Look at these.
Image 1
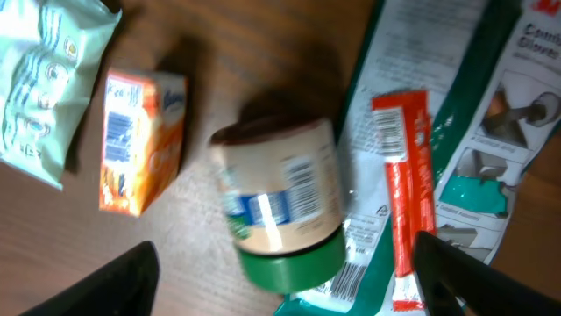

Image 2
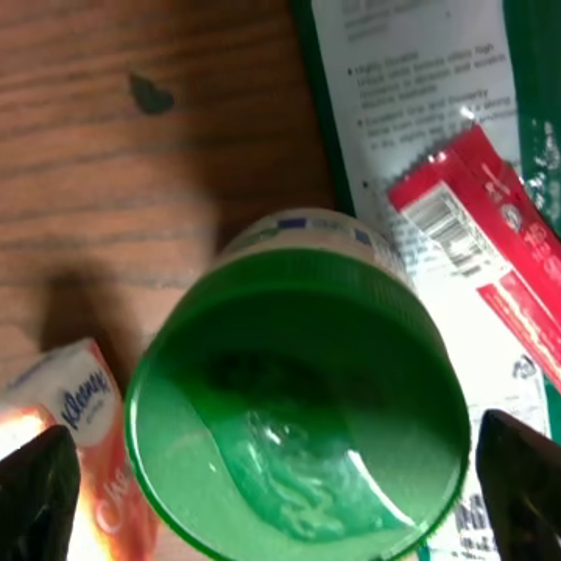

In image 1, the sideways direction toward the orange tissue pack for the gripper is left.
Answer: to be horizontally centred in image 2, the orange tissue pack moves right.
